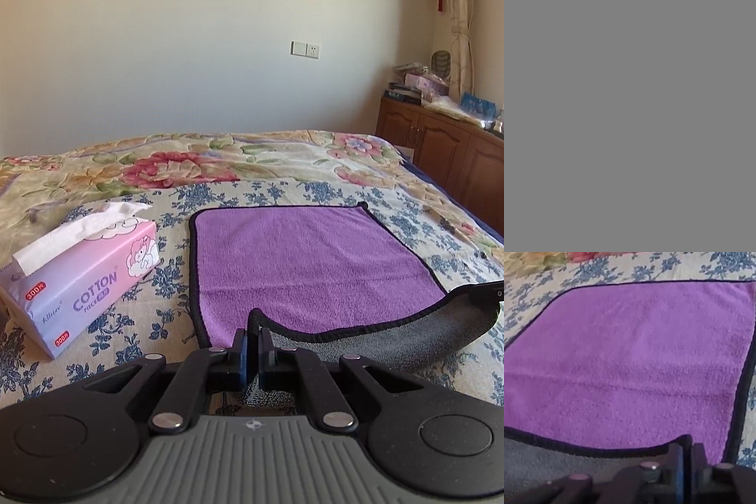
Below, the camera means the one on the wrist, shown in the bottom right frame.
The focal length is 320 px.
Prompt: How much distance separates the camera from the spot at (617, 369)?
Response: 11.2 inches

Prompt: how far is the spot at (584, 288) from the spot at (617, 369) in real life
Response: 8.0 inches

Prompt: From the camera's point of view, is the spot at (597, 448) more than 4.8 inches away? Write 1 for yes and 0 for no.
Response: 1

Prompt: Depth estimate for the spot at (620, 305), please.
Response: 14.8 inches

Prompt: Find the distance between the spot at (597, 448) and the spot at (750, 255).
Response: 13.0 inches

